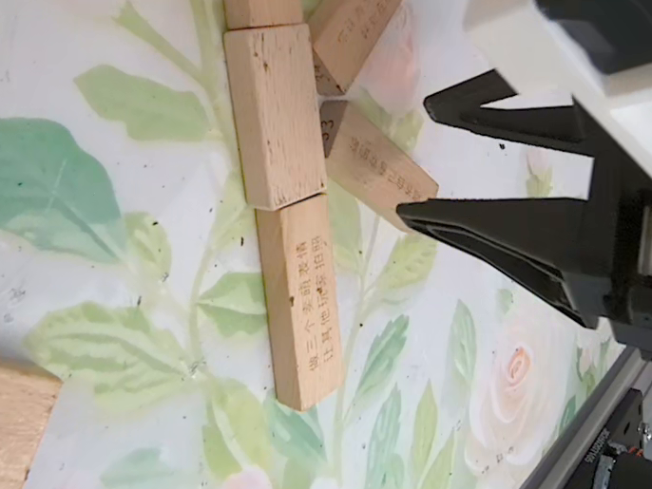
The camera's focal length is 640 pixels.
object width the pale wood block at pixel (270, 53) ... 0.030 m
